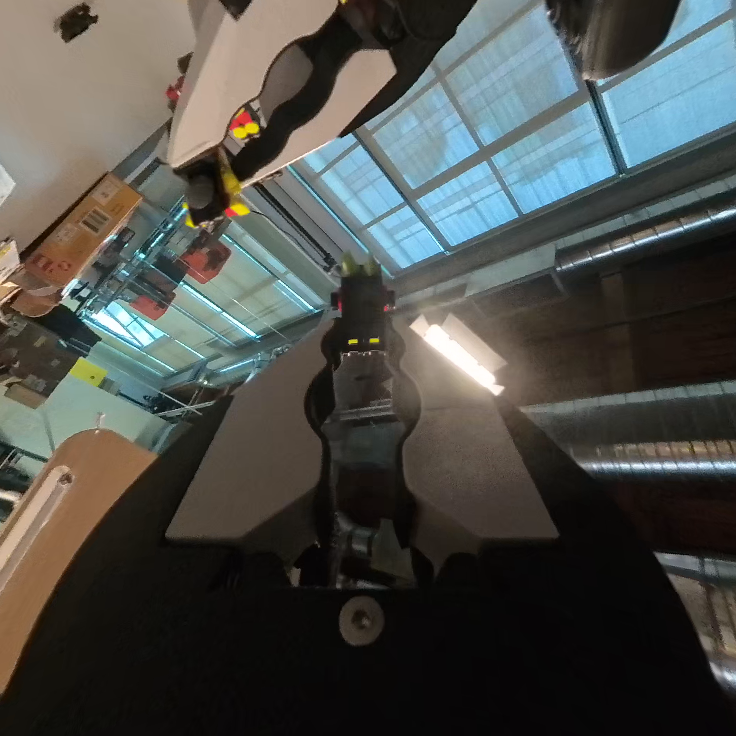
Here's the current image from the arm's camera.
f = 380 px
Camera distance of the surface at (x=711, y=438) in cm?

163 cm

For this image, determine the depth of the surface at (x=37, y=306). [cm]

53 cm

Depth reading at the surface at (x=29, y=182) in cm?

29 cm

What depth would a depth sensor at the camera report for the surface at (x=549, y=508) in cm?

7 cm

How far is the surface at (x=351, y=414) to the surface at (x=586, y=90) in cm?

287 cm

